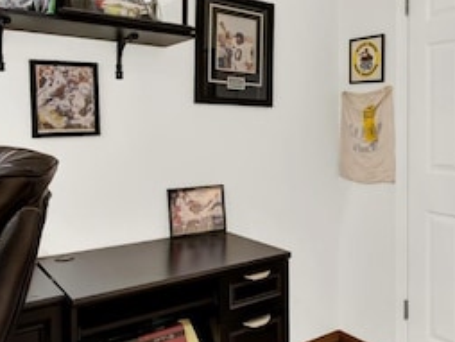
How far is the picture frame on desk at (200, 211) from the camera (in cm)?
219.7
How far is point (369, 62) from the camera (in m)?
2.654
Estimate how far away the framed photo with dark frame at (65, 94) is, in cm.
185.4
